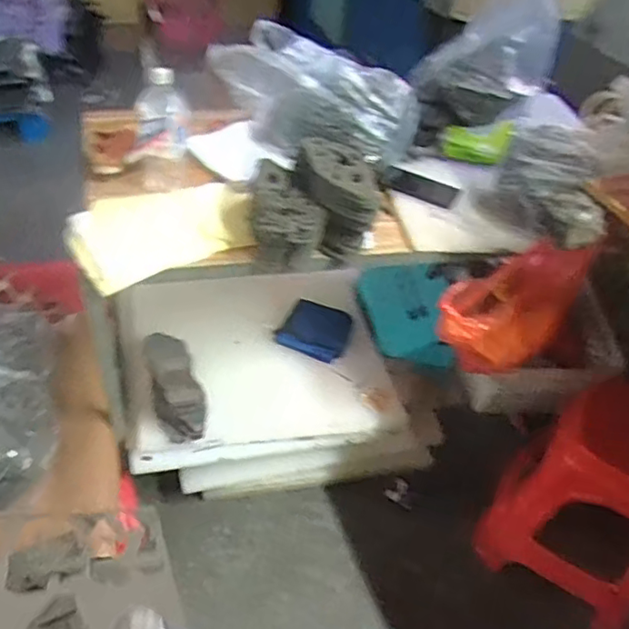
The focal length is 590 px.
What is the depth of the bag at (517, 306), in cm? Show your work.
Endpoints: (437, 330), (598, 250)
Real size ≈ 32.5 cm
Size in the image = √((598 - 437)² + (330 - 250)²) = 180 px
Distance = focal length × real size / size in the image = 590 × 32.5 / 180 = 106.5 cm
